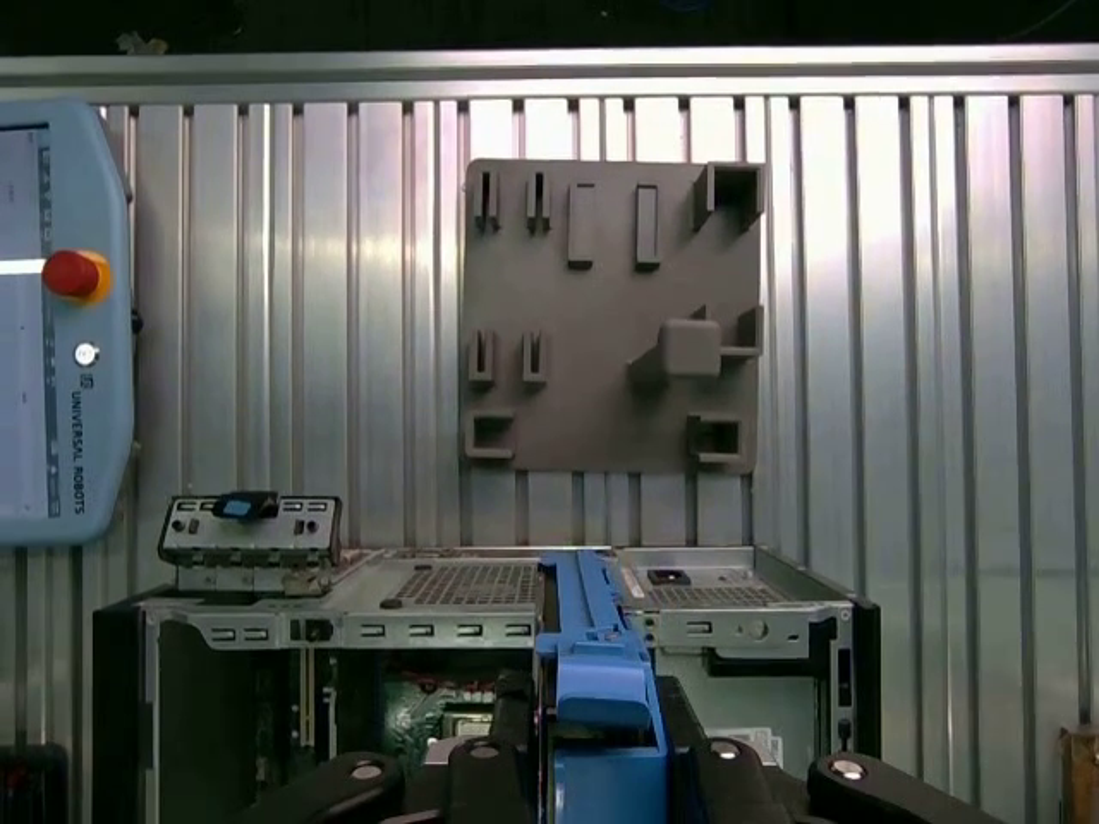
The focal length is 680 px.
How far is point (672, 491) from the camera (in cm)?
47.7
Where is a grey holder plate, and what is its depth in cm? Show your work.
Pixel: (612, 316)
Edge pixels: (610, 471), (615, 164)
Size in pixels = √((615 - 610)² + (471 - 164)²) = 307 px
True size ≈ 21.4 cm
Distance = focal length · true size / size in pixels = 680 · 21.4 / 307 = 47.4 cm
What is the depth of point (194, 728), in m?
0.36
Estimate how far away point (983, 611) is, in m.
0.48
